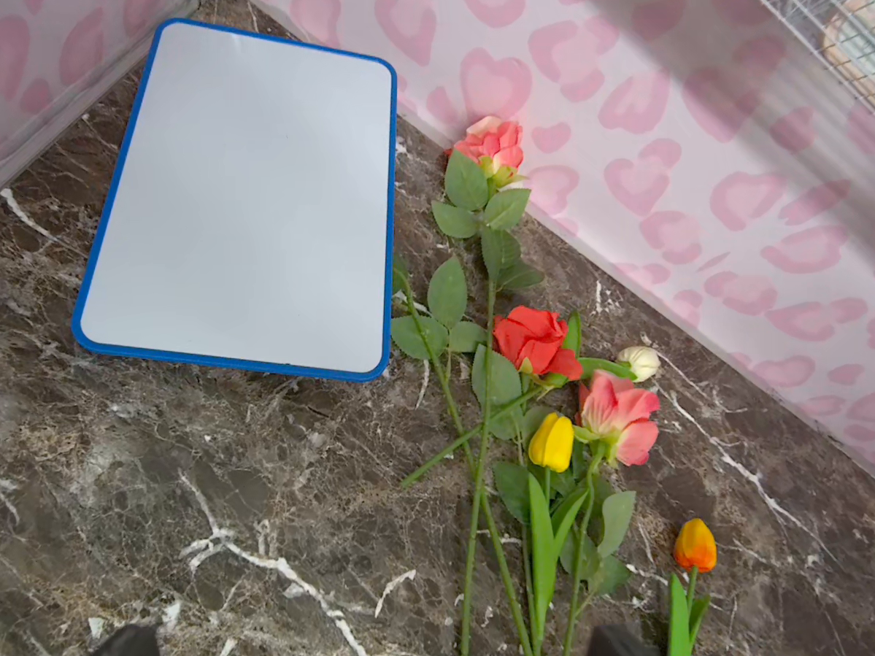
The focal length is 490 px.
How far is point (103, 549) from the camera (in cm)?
28.9
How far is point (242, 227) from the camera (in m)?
0.367
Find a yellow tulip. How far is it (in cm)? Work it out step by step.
Pixel: (549, 449)
Edges: (545, 467), (562, 416)
Span in the image = sqrt((562 - 545)^2 + (467 - 416)^2) = 54 px
Actual span: about 4.3 cm
Depth = focal length * actual span / span in the image = 490 * 4.3 / 54 = 39.0 cm
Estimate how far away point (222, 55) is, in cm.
42.6
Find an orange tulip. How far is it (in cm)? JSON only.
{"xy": [695, 549], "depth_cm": 43.9}
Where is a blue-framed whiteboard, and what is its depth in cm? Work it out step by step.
Pixel: (238, 272)
Edges: (112, 182), (393, 217)
Span in the image = sqrt((393 - 112)^2 + (217 - 182)^2) = 283 px
Actual span: about 21.1 cm
Depth = focal length * actual span / span in the image = 490 * 21.1 / 283 = 36.5 cm
